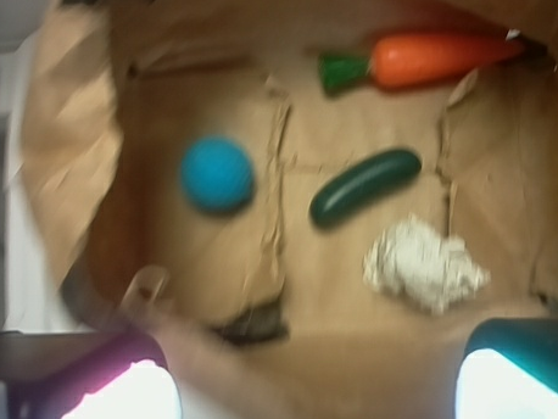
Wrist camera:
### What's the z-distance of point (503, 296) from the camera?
21.9 centimetres

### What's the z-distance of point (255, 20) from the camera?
22.7 centimetres

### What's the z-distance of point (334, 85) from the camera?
23.1 centimetres

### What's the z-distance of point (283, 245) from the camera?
23.1 centimetres

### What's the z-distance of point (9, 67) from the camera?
25.3 centimetres

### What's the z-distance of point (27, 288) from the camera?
23.4 centimetres

